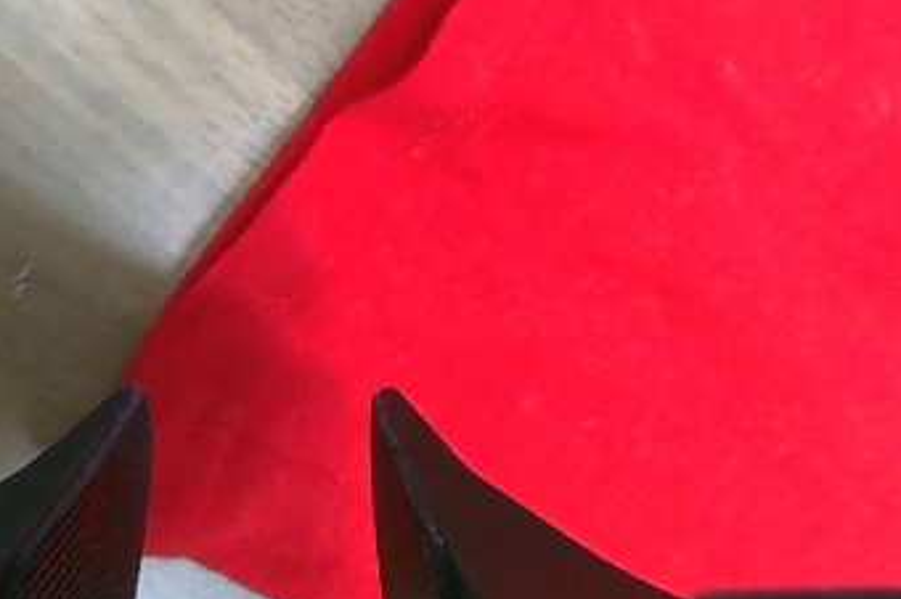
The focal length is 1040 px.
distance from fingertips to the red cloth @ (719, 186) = 0.102 metres
